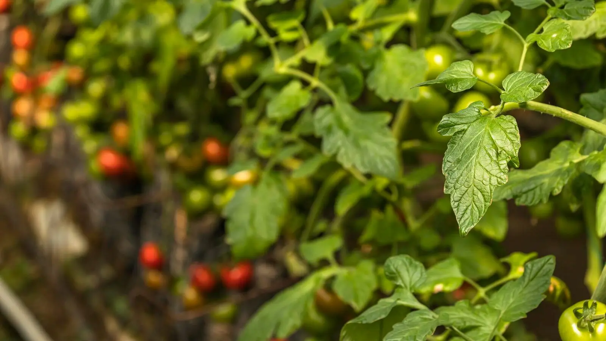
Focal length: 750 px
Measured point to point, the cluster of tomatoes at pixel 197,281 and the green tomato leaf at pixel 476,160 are 53.3 cm apart.
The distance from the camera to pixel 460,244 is 58.4 cm.
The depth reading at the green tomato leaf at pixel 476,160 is 41.8 cm.
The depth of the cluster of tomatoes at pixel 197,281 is 88.2 cm.
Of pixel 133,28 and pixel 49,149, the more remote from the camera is pixel 49,149.
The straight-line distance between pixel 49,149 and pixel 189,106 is 41.0 cm.
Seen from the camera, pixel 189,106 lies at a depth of 91.3 cm.
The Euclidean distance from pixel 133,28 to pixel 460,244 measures 46.5 cm.
